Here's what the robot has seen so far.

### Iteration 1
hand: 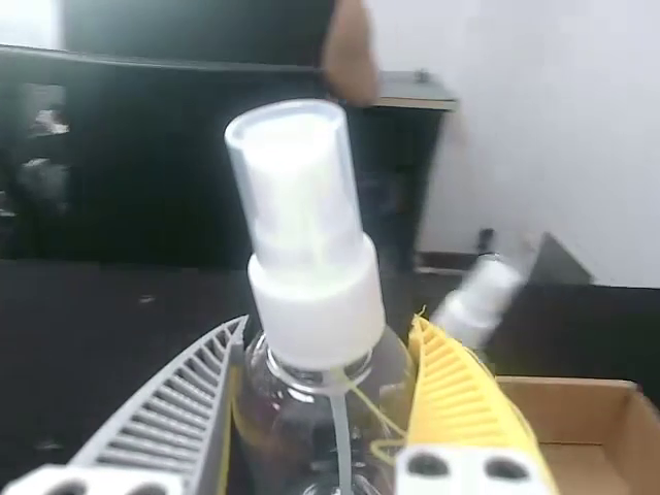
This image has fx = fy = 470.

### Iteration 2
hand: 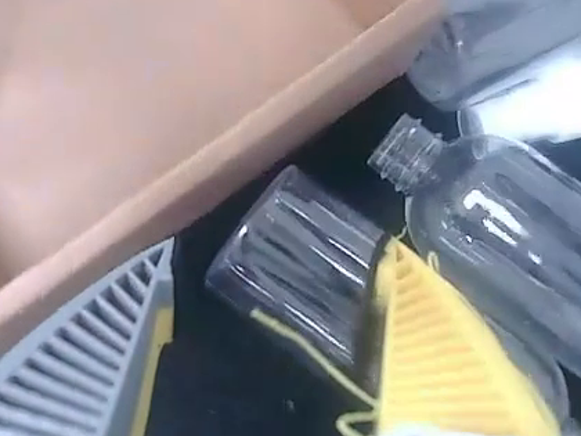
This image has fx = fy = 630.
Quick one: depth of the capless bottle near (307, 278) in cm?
17.6 centimetres

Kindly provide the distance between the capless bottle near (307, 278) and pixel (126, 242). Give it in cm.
5.2 centimetres

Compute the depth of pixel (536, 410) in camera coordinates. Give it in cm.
9.0 centimetres

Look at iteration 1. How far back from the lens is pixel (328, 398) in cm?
9.7 centimetres

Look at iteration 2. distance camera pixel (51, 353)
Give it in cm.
9.6 centimetres

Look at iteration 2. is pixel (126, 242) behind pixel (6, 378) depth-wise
yep

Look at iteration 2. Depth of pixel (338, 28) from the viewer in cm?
21.1 centimetres

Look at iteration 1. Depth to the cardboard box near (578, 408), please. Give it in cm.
31.7 centimetres

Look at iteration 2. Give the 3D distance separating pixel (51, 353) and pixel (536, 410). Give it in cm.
7.0 centimetres

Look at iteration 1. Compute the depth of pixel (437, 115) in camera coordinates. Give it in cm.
141.6 centimetres

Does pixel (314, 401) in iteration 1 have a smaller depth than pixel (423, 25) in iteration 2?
yep

